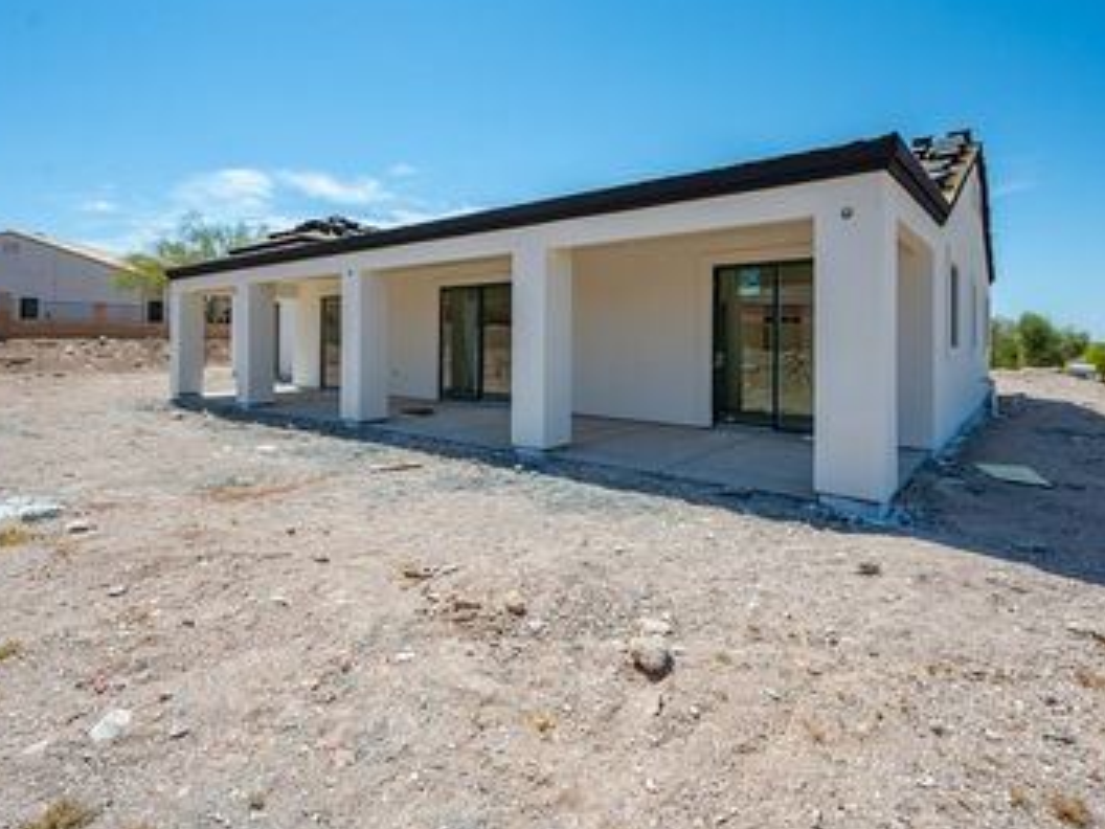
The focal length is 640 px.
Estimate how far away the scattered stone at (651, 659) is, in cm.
307.0
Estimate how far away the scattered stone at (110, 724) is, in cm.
266.4
